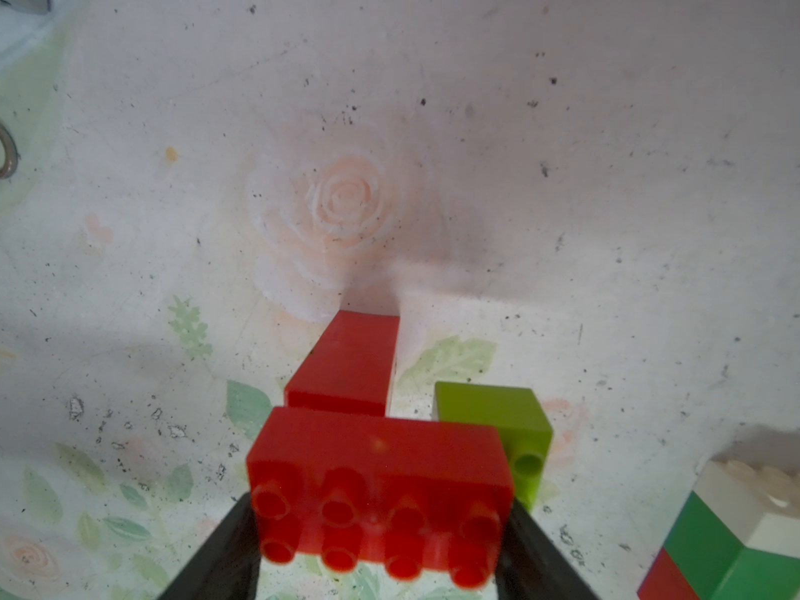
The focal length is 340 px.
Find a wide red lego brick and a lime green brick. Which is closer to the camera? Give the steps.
Wide red lego brick: pixel (394, 492), depth ~ 8.0 cm
Lime green brick: pixel (521, 409), depth ~ 10.8 cm
Comparison: 8.0 < 10.8
Closer: wide red lego brick
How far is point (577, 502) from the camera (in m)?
0.192
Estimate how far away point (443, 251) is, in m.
0.161
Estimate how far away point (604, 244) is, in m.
0.151
